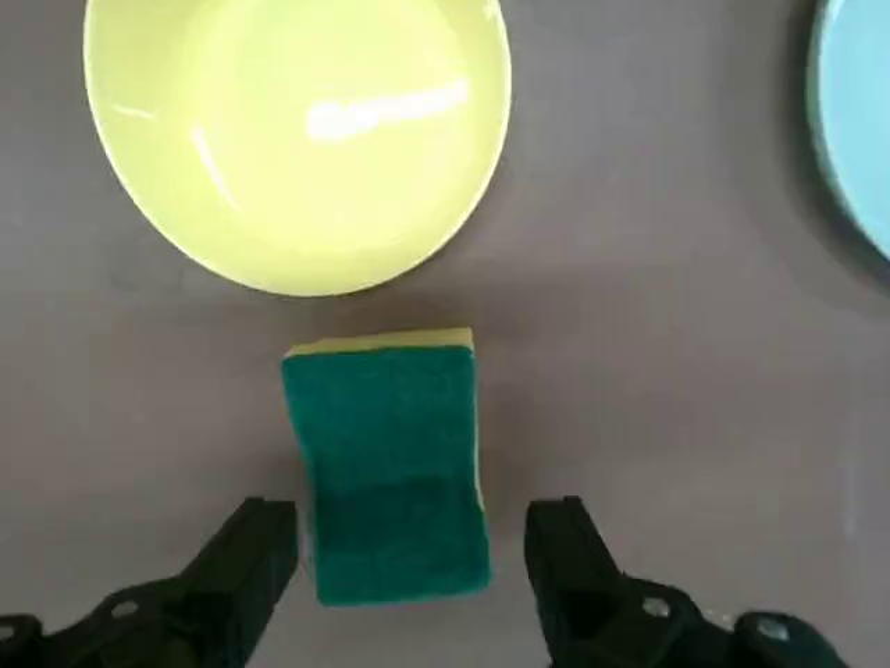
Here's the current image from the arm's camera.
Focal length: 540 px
**Question:** If you read the photo like a line of Hebrew text, does the small yellow dish near (295, 132) come after or before the middle?
**Answer:** after

**Question:** Nudging the small yellow dish near (295, 132) so it sits further from the image's vertical centre line means moving it which way, left or right?
**Answer:** left

